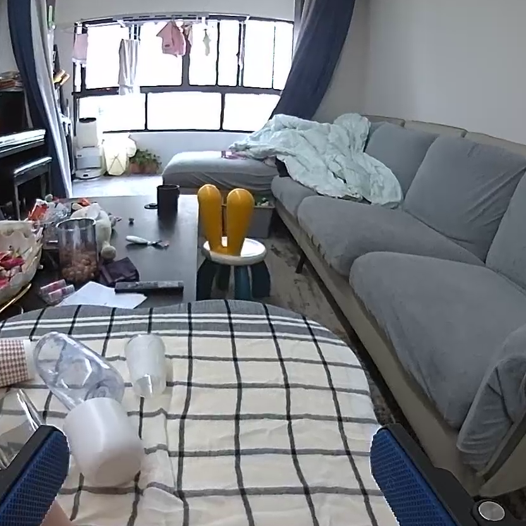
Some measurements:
Query: If this photo were rotated 180 degrees, which would then sit nearer the top edge, the frosted cup at (145, 352) or the white cup at (106, 449)?
Result: the white cup
Query: If the white cup at (106, 449) were pushed directly toward the centre of the photo, which way would it move in the image, left or right?
Result: right
